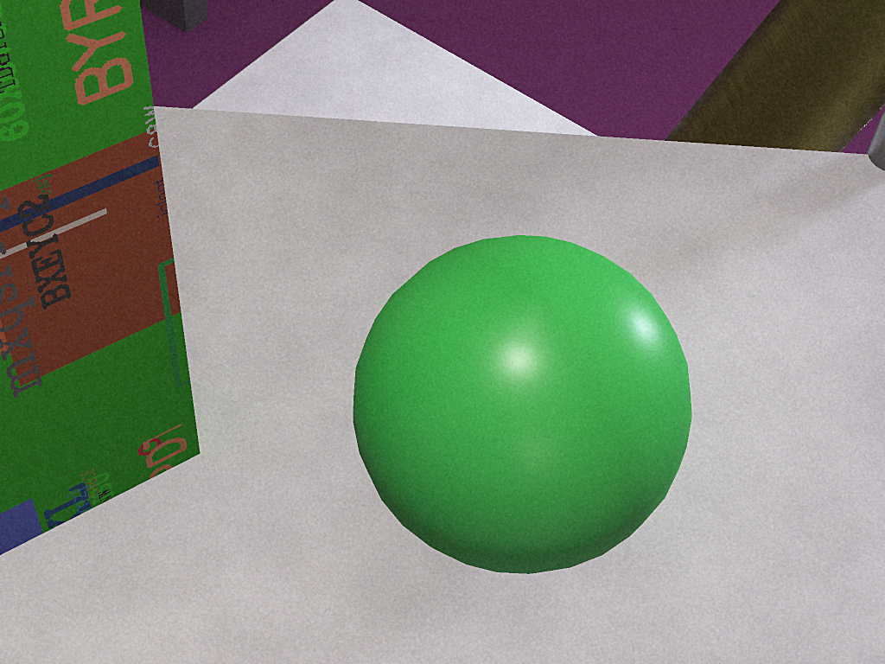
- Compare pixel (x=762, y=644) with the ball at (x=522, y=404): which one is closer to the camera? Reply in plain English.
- Depth-wise, of pixel (x=762, y=644) and the ball at (x=522, y=404), the nearer is the ball at (x=522, y=404).
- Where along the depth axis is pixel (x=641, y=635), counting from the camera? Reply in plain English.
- The estimated depth of pixel (x=641, y=635) from the camera is 12.7 inches.
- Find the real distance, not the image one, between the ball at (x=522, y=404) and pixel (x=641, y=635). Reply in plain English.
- In the real scene, the ball at (x=522, y=404) and pixel (x=641, y=635) are separated by 3.0 inches, point to point.
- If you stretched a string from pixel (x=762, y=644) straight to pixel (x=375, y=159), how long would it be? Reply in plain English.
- distance from pixel (x=762, y=644) to pixel (x=375, y=159) is roughly 6.7 inches
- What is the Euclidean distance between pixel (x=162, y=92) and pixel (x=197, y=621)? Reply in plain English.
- The distance from pixel (x=162, y=92) to pixel (x=197, y=621) is 71.3 inches.
